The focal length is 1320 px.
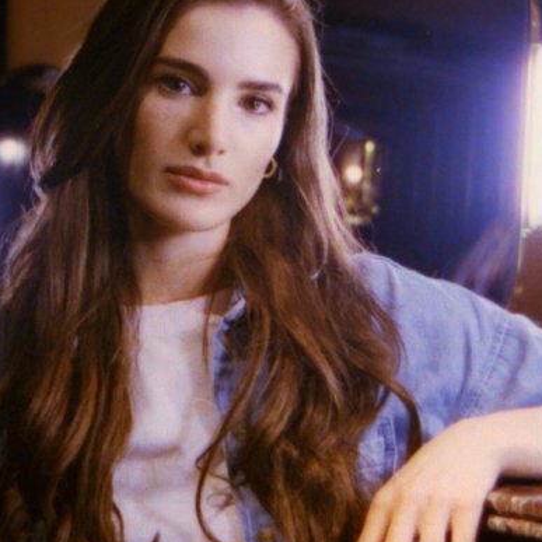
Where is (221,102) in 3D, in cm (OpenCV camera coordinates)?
(-5, -15, 123)

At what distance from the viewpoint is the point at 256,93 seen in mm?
1242

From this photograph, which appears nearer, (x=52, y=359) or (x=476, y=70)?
(x=52, y=359)

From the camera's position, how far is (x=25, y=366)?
1.21 meters

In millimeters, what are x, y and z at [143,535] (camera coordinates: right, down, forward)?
(-111, 231, 1141)

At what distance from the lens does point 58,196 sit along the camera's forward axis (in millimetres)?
1289

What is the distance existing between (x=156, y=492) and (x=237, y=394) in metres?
0.12

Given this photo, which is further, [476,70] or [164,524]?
[476,70]

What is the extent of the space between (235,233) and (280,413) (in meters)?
0.20

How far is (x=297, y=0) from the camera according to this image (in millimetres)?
1263

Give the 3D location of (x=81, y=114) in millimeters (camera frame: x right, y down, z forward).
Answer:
(-181, -150, 1272)

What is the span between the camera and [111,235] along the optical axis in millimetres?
1285

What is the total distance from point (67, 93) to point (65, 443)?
13.6 inches

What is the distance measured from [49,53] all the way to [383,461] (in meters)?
1.59

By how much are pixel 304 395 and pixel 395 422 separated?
0.29 feet

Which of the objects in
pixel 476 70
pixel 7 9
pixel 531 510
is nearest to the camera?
pixel 531 510

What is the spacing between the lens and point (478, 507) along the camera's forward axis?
1.07 metres

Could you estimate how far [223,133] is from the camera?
1.23 meters

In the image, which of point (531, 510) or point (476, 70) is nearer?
point (531, 510)

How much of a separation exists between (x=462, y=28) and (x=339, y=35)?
157 mm

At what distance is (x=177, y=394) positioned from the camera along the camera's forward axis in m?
1.21

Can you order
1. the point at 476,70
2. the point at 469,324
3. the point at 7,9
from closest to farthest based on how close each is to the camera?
the point at 469,324 < the point at 476,70 < the point at 7,9

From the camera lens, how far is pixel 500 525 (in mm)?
1078
